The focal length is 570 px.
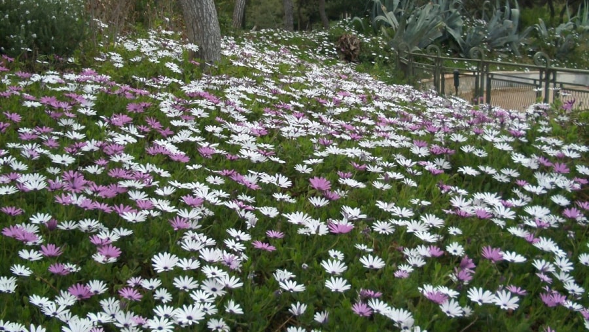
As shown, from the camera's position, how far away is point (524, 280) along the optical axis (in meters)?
2.35

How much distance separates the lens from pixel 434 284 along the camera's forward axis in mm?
2129

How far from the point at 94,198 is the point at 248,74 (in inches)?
150

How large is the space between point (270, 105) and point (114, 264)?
2726 mm

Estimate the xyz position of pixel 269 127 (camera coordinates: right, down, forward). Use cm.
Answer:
(-18, -28, 404)

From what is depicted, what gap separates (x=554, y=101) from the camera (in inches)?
186

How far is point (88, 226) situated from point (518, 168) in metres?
2.56

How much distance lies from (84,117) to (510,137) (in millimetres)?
2927

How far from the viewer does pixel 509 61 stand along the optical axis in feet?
52.9

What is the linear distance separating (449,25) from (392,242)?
1512 cm

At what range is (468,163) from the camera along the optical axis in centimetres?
362

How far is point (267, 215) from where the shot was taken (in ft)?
8.43

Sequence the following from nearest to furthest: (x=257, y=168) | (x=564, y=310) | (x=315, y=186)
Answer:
(x=564, y=310)
(x=315, y=186)
(x=257, y=168)

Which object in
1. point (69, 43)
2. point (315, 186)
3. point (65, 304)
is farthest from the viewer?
point (69, 43)

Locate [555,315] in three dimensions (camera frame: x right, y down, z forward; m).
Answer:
(0.95, 0.54, 2.06)

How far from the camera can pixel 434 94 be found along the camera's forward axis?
7.27 m

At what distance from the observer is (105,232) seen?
225cm

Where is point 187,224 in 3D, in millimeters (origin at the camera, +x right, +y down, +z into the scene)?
(-422, 232, 2236)

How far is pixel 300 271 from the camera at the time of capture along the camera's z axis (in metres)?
2.25

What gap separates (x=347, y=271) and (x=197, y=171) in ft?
3.82

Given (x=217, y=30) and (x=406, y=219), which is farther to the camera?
(x=217, y=30)

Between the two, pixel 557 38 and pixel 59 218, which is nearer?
pixel 59 218
